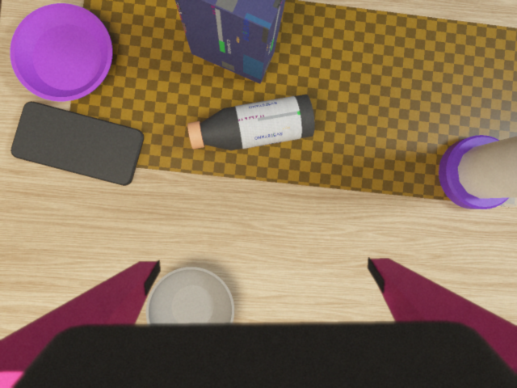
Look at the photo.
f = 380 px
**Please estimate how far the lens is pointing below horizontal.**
Around 86 deg

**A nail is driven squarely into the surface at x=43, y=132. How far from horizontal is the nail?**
Around 90 deg

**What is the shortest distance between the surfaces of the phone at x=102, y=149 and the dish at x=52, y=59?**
Around 11 mm

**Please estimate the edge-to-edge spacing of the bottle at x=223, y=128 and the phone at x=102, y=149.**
Around 57 mm

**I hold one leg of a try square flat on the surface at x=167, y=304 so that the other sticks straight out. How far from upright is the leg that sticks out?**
Around 30 deg

